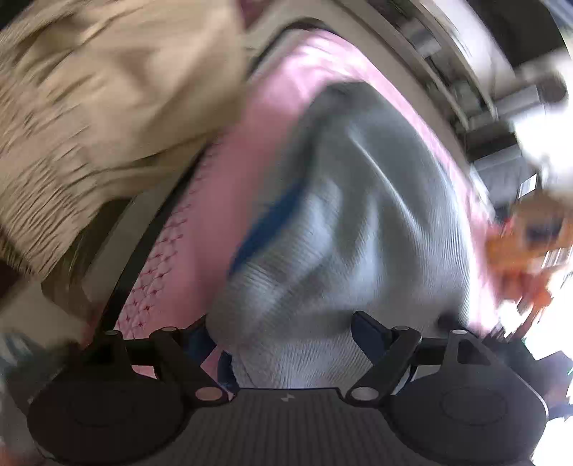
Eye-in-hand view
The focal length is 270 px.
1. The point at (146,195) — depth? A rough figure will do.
approximately 14 centimeters
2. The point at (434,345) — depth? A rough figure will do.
approximately 8 centimeters
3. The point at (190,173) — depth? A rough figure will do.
approximately 16 centimeters
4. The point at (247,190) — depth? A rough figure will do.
approximately 18 centimeters
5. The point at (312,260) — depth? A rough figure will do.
approximately 14 centimeters
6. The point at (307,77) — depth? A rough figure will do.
approximately 25 centimeters
